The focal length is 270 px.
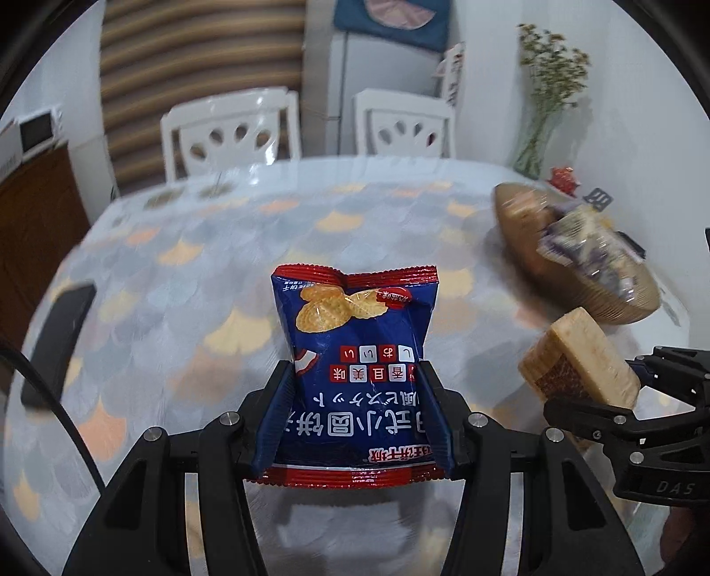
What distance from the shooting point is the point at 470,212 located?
0.351 m

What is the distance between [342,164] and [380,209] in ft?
0.701

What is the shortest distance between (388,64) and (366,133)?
0.534 m

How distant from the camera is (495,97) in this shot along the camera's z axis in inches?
23.05

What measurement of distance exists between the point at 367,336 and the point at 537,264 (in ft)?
0.619

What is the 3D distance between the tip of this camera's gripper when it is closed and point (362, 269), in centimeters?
12.0

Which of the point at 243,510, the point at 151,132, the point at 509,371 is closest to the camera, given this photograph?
the point at 243,510

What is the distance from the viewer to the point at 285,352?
169 millimetres

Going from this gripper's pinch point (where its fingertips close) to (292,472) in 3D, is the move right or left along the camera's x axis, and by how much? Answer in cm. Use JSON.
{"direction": "left", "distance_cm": 2.3}

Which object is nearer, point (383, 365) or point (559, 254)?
point (383, 365)

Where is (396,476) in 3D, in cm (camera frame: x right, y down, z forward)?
(1.6, 6.6, 8.5)

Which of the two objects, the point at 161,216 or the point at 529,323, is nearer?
the point at 529,323

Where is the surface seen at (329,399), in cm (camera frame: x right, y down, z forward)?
(-0.9, 3.9, 10.0)

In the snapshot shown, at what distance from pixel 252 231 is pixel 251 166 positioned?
0.290m

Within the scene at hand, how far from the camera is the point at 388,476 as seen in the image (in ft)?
0.278

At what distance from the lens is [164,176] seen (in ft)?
3.838

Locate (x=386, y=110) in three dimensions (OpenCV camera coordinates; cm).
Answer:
(8.5, -48.4, 58.5)

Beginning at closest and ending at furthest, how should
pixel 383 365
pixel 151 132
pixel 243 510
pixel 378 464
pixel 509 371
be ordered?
pixel 243 510, pixel 378 464, pixel 383 365, pixel 509 371, pixel 151 132

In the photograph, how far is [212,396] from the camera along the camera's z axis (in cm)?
14.1

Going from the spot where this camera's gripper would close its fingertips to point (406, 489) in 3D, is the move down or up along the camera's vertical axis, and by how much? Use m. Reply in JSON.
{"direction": "down", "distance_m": 0.062}

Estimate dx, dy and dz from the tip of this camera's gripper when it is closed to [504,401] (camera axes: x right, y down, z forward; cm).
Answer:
(9.8, 3.3, 1.9)

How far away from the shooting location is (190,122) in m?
0.452

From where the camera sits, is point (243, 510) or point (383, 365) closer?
point (243, 510)

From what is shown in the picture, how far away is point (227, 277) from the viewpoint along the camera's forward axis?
0.216 meters

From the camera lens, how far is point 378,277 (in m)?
0.132

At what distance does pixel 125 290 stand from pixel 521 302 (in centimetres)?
37.5

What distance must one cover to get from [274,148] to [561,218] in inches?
24.85
